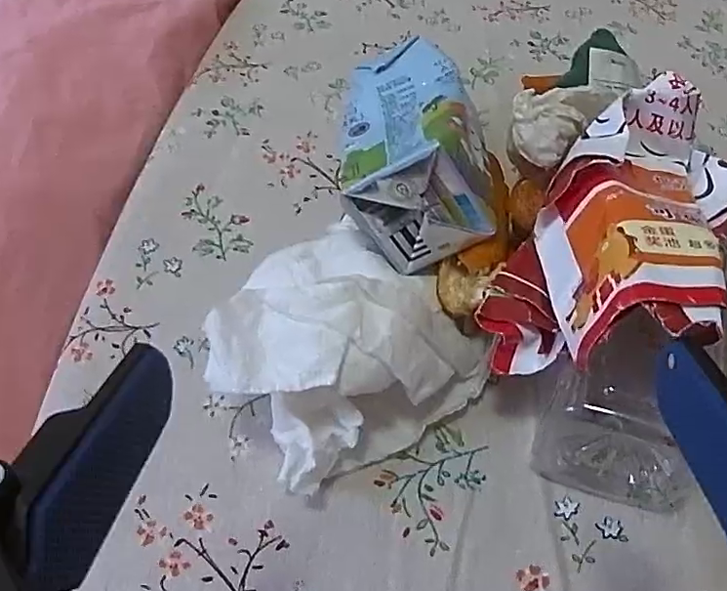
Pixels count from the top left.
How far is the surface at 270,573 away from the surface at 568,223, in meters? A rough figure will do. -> Roughly 0.16 m.
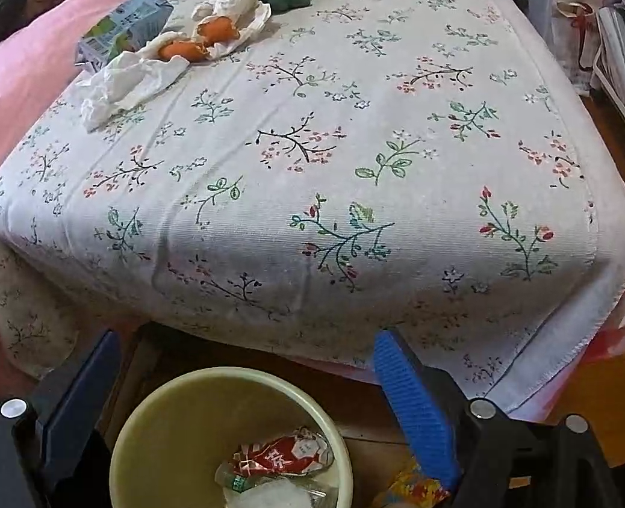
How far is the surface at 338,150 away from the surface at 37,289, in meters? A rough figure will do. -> Roughly 0.33 m.
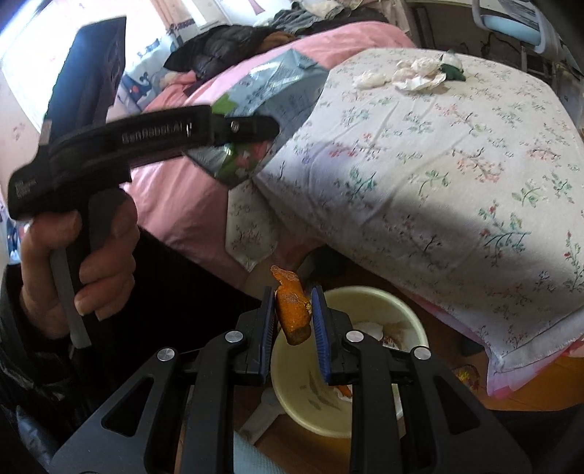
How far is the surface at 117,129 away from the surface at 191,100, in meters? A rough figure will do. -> Roughly 0.71 m.
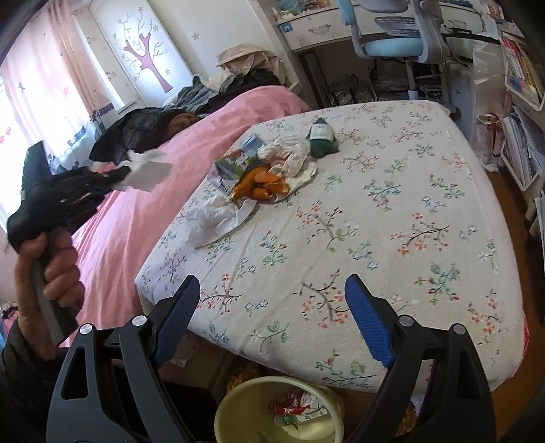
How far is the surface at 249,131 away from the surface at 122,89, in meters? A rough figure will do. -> Roughly 1.62 m.
